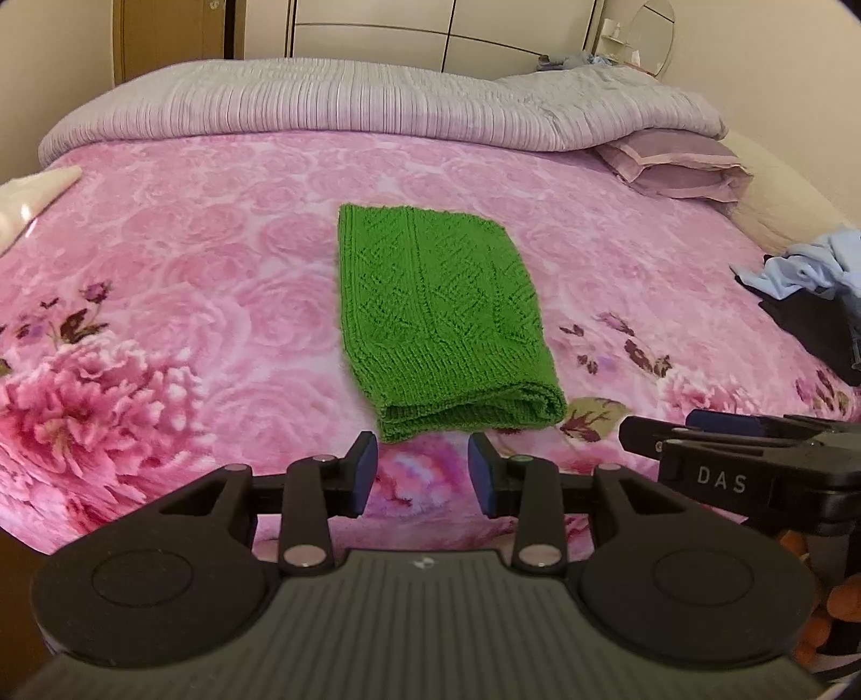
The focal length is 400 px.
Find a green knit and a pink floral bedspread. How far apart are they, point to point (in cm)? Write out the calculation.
Green knit: at (440, 319), depth ≈ 31.8 cm
Pink floral bedspread: at (171, 336), depth ≈ 32.3 cm
Gap across the image ≈ 24.8 cm
Depth gap = 32.3 - 31.8 = 0.5 cm
Straight-line distance = √(gap across the image² + depth gap²) = √(24.8² + 0.5²) = 24.8 cm
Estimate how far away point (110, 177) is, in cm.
57.5
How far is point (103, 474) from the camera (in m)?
0.224
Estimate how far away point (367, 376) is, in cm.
29.0
